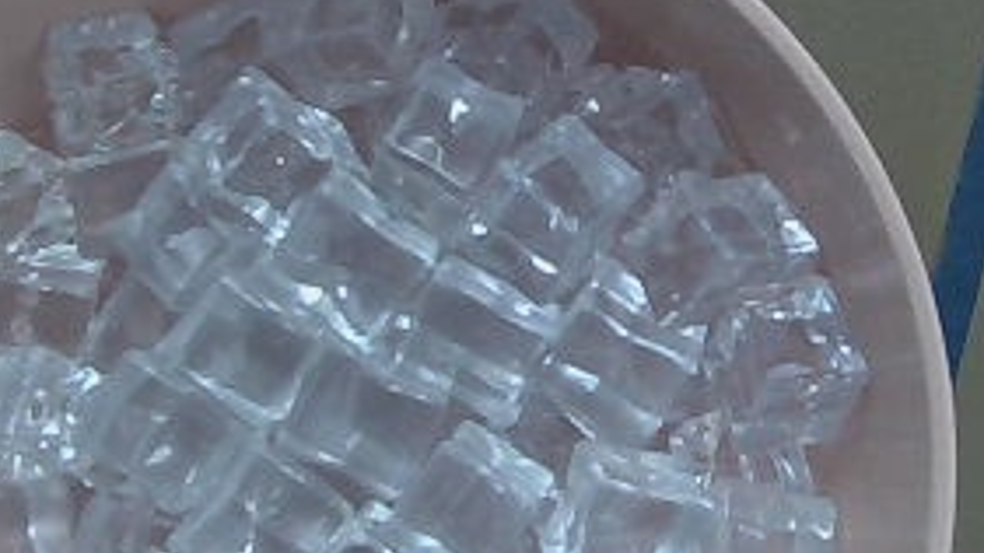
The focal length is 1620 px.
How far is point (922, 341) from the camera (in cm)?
24.2
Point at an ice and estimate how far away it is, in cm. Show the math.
Pixel: (113, 75)
Opposite edges: (98, 15), (123, 149)
Span in the image = √((123 - 98)² + (149 - 15)²) = 136 px
Real span ≈ 2.5 cm
Distance from the camera = focal length · real span / span in the image = 1620 · 2.5 / 136 = 29.8 cm
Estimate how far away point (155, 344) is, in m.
0.30
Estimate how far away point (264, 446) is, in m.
0.29
